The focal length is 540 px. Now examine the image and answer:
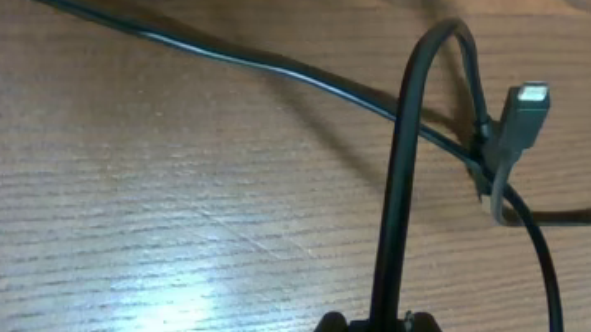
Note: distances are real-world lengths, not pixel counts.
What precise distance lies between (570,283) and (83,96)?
0.696ft

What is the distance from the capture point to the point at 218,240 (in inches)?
7.56

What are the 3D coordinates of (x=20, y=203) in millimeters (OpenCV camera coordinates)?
(-82, 11, 177)

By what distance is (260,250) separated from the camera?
0.196 m

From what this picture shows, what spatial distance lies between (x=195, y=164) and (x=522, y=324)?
157mm

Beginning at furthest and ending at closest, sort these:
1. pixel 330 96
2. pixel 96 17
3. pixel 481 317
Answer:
pixel 481 317
pixel 330 96
pixel 96 17

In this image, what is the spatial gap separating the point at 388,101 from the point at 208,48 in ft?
0.220

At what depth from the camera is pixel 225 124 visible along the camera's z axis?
0.614ft

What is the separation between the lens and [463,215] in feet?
0.699

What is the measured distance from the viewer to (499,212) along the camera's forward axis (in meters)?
0.215

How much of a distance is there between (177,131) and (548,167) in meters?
0.153

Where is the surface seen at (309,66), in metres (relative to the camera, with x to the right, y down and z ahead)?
(0.006, -0.035, 0.190)

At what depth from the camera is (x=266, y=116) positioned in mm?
190

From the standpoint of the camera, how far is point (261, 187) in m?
0.193

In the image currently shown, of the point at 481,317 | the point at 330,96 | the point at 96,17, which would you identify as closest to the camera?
the point at 96,17

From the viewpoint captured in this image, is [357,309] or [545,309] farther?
[545,309]

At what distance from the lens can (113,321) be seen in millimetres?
188

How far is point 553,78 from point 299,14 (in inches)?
4.43

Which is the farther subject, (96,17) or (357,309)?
(357,309)

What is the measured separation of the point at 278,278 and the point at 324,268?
1.7 centimetres

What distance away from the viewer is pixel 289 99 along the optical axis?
0.626 ft

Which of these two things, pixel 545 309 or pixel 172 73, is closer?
pixel 172 73

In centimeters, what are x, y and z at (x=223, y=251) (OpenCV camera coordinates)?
(-2.4, 3.0, 19.3)
